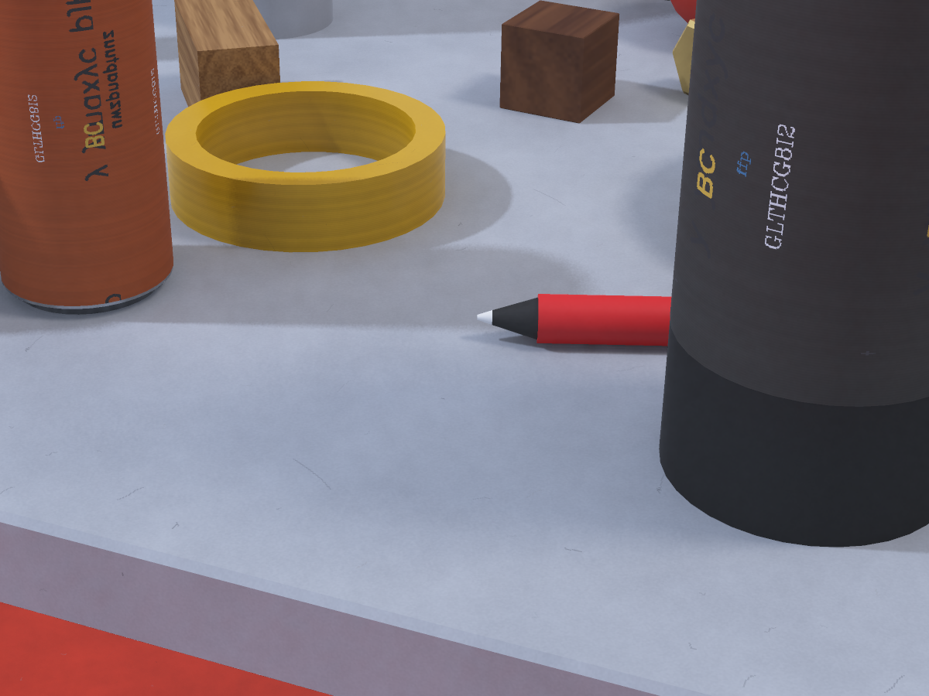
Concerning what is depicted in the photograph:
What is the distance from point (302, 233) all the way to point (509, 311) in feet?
0.29

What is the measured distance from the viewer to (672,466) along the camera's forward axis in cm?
41.5

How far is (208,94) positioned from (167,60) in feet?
0.34

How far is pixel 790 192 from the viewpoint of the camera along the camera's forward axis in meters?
0.35

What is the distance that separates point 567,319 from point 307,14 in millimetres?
304

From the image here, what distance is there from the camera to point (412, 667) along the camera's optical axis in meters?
0.37

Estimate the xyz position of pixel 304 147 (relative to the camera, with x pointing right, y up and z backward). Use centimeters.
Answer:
(-6.0, 7.5, -60.7)

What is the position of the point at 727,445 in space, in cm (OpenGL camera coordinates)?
(6.3, -2.3, -39.2)

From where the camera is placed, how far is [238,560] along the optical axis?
38.7 centimetres

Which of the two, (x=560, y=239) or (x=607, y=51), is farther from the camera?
(x=607, y=51)

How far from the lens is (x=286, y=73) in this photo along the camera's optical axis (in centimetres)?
68.2

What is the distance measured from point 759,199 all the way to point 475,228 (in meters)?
0.20

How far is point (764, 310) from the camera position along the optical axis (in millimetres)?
370

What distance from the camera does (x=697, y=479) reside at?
404mm

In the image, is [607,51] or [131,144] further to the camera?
[607,51]

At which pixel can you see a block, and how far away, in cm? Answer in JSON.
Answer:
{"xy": [558, 60], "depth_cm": 62.9}

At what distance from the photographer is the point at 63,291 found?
0.48 m
